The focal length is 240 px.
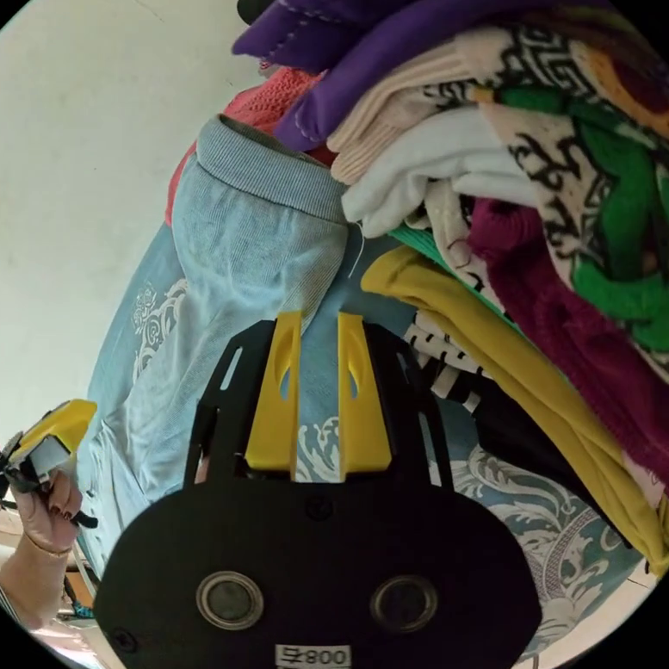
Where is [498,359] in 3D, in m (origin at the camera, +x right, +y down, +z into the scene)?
(0.088, 0.014, 0.114)

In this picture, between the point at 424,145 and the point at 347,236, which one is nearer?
the point at 424,145

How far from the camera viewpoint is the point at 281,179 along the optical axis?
19.2cm

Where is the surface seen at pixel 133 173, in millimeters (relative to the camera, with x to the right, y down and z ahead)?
(-591, -468, 455)

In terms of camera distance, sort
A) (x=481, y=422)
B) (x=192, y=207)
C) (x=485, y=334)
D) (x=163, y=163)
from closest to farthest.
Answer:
(x=485, y=334), (x=481, y=422), (x=192, y=207), (x=163, y=163)

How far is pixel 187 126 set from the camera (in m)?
0.474

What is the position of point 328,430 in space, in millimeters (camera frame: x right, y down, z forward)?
(-6, 104, 251)

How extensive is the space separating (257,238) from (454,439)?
0.275m

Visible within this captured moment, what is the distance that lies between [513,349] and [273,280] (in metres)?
0.239

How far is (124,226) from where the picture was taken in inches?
20.69

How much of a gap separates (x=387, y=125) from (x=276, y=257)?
0.649 feet

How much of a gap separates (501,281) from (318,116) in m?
0.101

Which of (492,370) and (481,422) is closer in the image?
(492,370)

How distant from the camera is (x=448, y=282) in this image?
0.450 feet

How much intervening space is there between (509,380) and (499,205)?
94 mm

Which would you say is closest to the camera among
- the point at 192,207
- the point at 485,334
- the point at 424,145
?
the point at 424,145

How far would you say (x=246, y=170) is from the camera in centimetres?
18.0

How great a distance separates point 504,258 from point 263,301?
262 millimetres

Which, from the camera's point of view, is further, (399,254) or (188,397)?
(188,397)

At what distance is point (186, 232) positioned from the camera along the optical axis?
0.764 ft

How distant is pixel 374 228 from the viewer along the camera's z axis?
0.146 metres

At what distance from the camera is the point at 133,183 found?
476 millimetres

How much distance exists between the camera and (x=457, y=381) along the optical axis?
0.179m
